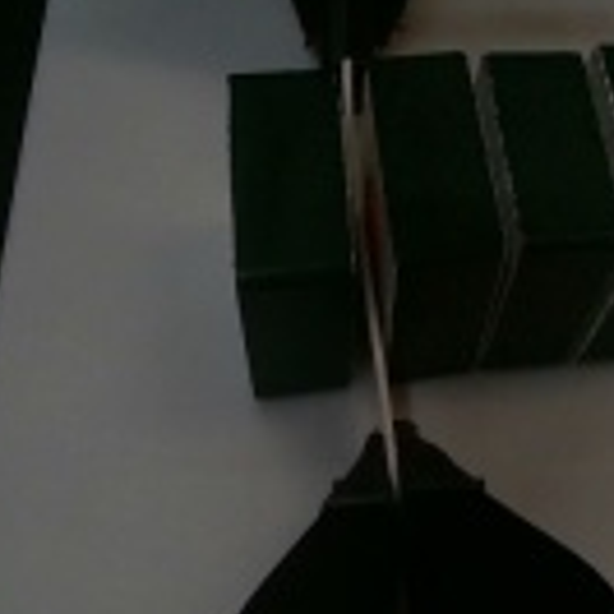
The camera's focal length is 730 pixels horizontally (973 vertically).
Which is further into the scene, pixel column 71, row 48 or the white board at column 71, row 482?
=> Pixel column 71, row 48.
Give the depth of pixel column 205, row 593 relative to the camera.
=> 14.9 cm.
What is the Euclidean distance between pixel column 150, row 473 and the white board at column 71, row 482?
=> 1.7 cm.
How far would I have to move to get from pixel column 288, row 482 to pixel column 182, row 450 in a straight line?
=> 2.4 cm.
From the camera, how far is pixel column 288, row 482?
=> 15.7 cm.
How far apart are pixel column 113, row 302 and pixel column 71, row 48 in real space, point to point?
=> 6.1 cm.
